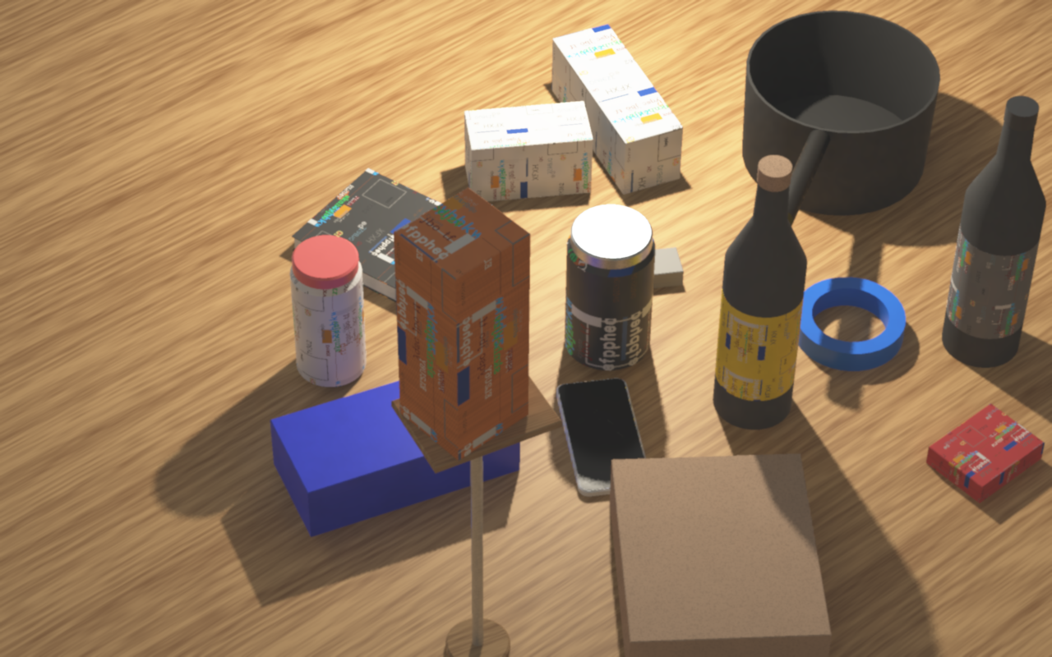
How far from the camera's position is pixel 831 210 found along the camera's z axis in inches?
108.37

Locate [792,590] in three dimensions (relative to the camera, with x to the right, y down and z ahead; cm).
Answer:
(23.3, 22.8, 232.1)

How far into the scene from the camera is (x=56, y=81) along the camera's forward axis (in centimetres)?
290.1

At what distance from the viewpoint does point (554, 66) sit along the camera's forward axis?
286.8cm

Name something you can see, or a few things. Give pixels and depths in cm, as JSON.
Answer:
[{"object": "phone", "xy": [598, 430], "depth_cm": 252.6}]

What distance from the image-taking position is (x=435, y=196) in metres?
2.773

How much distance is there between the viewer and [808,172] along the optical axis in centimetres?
261.0

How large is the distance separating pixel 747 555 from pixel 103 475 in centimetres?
61.1

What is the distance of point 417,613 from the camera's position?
237.7 cm

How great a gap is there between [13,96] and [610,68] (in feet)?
2.128

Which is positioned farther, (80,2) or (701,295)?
(80,2)

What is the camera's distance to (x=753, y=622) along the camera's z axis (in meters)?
2.295

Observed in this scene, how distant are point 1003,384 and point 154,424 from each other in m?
0.821

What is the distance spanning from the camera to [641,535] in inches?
93.09

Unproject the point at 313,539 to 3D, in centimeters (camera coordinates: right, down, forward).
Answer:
(-19.5, 19.3, 243.8)

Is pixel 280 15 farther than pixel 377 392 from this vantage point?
Yes

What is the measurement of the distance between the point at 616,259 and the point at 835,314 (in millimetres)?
282
